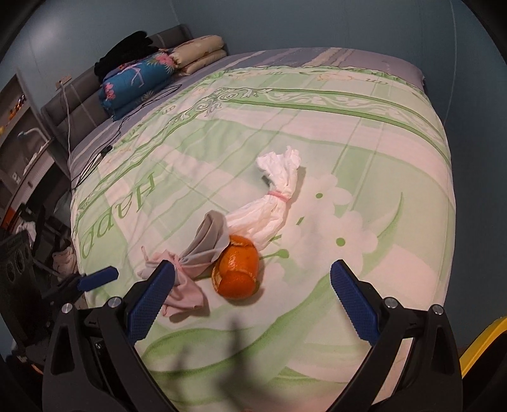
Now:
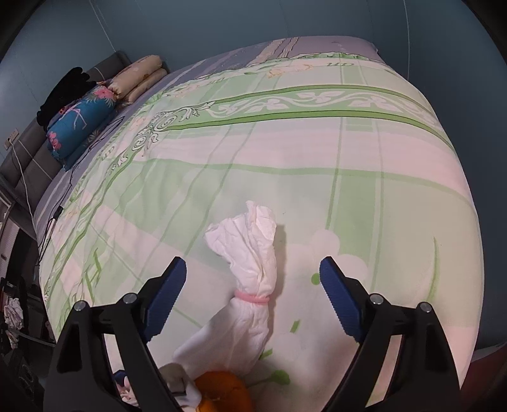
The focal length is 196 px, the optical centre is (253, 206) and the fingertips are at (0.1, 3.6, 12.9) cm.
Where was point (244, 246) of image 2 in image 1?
[280, 166]
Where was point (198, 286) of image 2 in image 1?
[241, 193]
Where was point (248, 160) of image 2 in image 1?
[290, 131]
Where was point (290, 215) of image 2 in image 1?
[310, 164]
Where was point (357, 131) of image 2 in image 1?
[368, 127]
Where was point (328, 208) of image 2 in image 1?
[335, 164]
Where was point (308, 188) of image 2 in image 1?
[325, 151]
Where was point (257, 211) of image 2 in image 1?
[292, 152]
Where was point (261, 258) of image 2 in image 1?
[289, 173]
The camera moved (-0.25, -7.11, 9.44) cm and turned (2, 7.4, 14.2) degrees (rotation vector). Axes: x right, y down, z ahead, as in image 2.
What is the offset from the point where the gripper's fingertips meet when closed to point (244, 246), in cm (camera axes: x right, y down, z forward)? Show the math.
Match in image 1: (280, 166)
Lens distortion: small
Corrected for the turn = (280, 166) rotated by (-2, -7.4, -14.2) degrees = (245, 171)
Shift in y = 171 - 246 = -75 px
Pixels from centre = 171 - 206 = -35 px
Depth = (focal length * move down - pixels from centre * move ahead) / shift = (196 * (-7.11) - (-35) * 9.44) / (-75) = (-1393.56 - (-330.4)) / (-75) = -1063.16 / (-75) = 14.2 cm
Right of the camera = (x - centre x) * depth / focal length = (244 - 253) * 14.2 / 196 = -0.7 cm
Down from the camera = (y - centre y) * depth / focal length = (246 - 206) * 14.2 / 196 = 2.9 cm
From the fingertips = (right, down, depth) - fingertips = (-0.7, 2.9, 14.2) - (0.1, 3.6, 12.9) = (-0.8, -0.7, 1.3) cm
Would the fingertips close on that exact spot? maybe
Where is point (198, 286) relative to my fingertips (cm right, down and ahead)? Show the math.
Match in image 1: (241, 193)
Lens distortion: too large to triangulate
Depth by eye: about 16.2 cm
Right of the camera: about -4.9 cm
Down from the camera: about 7.2 cm
From the fingertips = (right, down, depth) - fingertips = (-4.9, 7.2, 16.2) - (0.1, 3.6, 12.9) = (-5.0, 3.6, 3.3) cm
Would the fingertips close on that exact spot? no
